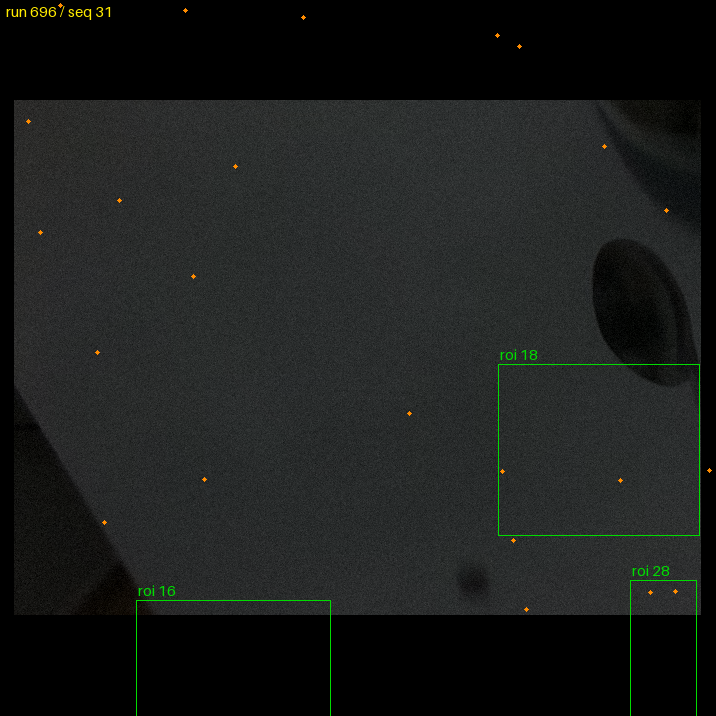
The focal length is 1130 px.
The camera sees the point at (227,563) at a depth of 44 centimeters.
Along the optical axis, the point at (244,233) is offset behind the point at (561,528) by 9 centimeters.
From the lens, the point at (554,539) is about 37 centimeters away.
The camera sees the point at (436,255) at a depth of 41 centimeters.
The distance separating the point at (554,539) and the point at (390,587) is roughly 6 centimeters.
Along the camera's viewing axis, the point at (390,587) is 40 centimeters out.
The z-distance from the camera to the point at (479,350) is 40 centimeters.
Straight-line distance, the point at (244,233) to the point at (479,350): 12 centimeters.
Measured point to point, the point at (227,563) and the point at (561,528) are 14 centimeters apart.
